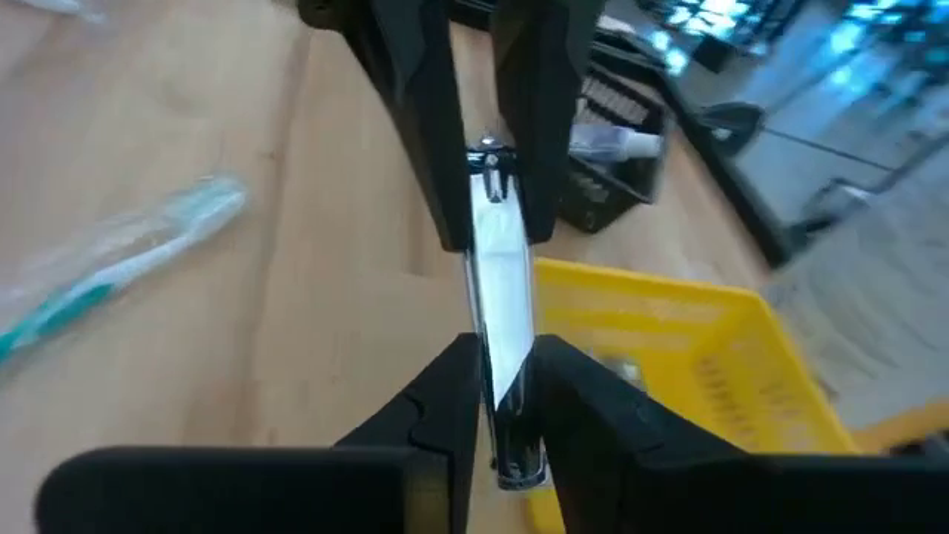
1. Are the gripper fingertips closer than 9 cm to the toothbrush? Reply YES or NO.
NO
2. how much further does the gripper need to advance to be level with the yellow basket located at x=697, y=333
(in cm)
15.0
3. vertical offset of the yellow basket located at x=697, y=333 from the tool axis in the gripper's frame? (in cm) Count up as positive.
-7.5
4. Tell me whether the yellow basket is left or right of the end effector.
right
